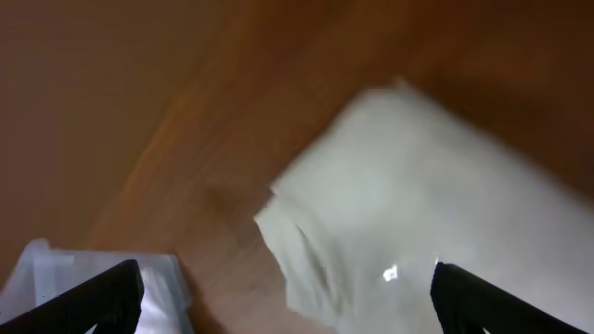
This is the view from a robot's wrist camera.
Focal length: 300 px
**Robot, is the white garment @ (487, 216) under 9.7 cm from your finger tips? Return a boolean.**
false

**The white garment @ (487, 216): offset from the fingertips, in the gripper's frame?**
right 11.7 cm, down 3.3 cm and forward 8.2 cm

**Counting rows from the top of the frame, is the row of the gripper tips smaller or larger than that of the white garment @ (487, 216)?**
larger

